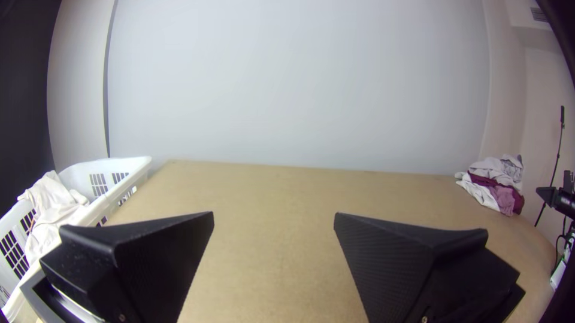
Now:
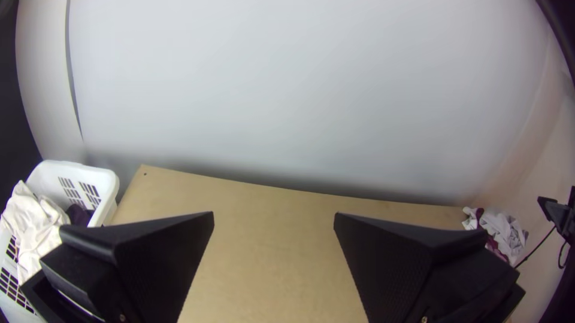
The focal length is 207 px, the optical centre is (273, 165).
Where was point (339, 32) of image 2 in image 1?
[300, 53]
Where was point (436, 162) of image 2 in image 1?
[410, 138]
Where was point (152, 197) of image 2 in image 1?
[180, 171]
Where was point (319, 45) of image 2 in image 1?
[290, 64]
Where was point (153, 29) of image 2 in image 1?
[179, 65]
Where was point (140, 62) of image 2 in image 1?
[169, 89]
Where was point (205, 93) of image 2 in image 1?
[218, 107]
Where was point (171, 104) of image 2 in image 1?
[193, 119]
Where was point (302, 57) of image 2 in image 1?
[280, 73]
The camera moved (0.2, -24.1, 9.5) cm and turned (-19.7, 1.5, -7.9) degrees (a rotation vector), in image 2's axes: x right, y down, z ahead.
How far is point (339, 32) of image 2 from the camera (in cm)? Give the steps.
Same point in image 1: (300, 53)
Lens distortion: too large to triangulate
Depth ≈ 32.6 cm
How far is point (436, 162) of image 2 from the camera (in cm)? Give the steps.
Same point in image 1: (410, 138)
Lens distortion: too large to triangulate
Depth ≈ 51.4 cm
